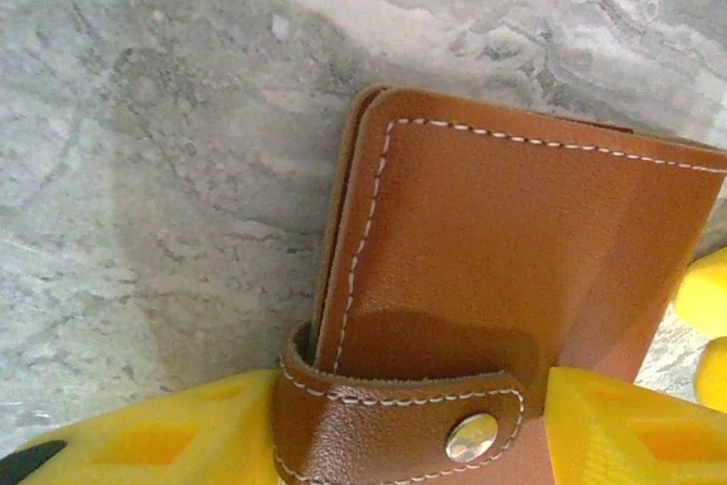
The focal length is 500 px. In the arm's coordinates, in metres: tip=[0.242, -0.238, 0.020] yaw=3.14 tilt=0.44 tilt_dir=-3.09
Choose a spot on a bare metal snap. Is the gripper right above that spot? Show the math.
Bare metal snap: pixel (470, 437)
Spot straight below the gripper: (416, 394)
Offset right in the image ≈ 0.003 m
Offset up in the image ≈ 0.003 m
Image right, in the arm's axes = (cos(yaw), sin(yaw)) = (cos(3.14), sin(3.14)) = (-1.000, 0.002)
Image up, in the arm's axes = (-sin(yaw), cos(yaw)) = (-0.002, -1.000)
Move = offset right · image right + offset up · image up = 0.003 · (-1.000, 0.002) + 0.003 · (-0.002, -1.000) = (-0.003, -0.003) m
New position = tip + move = (0.242, -0.238) + (-0.003, -0.003) = (0.239, -0.241) m
Length of the move = √((-0.003)² + (-0.003)²) = 0.004 m
Lined up (within 0.02 m)? 0.004 < 0.02, so yes
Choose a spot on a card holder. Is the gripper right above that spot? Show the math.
Card holder: pixel (504, 246)
Spot straight below the gripper: (416, 394)
Offset right in the image ≈ 0.011 m
Offset up in the image ≈ 0.034 m
Image right, in the arm's axes = (cos(yaw), sin(yaw)) = (cos(3.14), sin(3.14)) = (-1.000, 0.002)
Image up, in the arm's axes = (-sin(yaw), cos(yaw)) = (-0.002, -1.000)
Move = offset right · image right + offset up · image up = 0.011 · (-1.000, 0.002) + 0.034 · (-0.002, -1.000) = (-0.011, -0.034) m
New position = tip + move = (0.242, -0.238) + (-0.011, -0.034) = (0.231, -0.272) m
Length of the move = √((-0.011)² + (-0.034)²) = 0.036 m
Lined up (within 0.02 m)? 0.036 ≥ 0.02, so no
